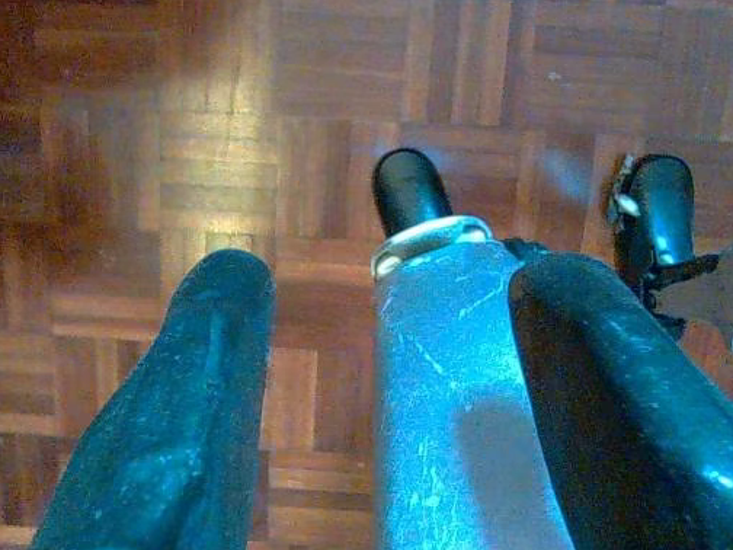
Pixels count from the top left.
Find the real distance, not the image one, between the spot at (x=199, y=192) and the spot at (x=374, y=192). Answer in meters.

Around 0.20 m.

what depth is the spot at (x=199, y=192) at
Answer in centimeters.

Roughly 65 cm.

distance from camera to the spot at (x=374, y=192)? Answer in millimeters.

Approximately 645 mm.

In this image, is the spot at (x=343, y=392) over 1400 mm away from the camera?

no

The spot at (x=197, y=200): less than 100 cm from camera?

yes

